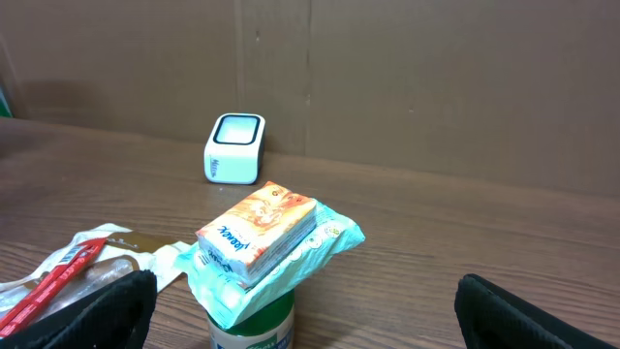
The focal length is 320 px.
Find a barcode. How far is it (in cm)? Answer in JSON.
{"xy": [76, 248], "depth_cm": 32.8}
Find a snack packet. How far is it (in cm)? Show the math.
Location: (248, 238)
Opposite edges: (216, 266), (299, 194)
Apparent size = sqrt((299 - 216)^2 + (266 - 194)^2) = 110 px
Physical size: about 7.7 cm
Depth = focal length * physical size / apparent size = 320 * 7.7 / 110 = 22.4 cm
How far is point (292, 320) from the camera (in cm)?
24.1
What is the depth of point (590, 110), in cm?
50.1
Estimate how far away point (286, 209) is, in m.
0.23
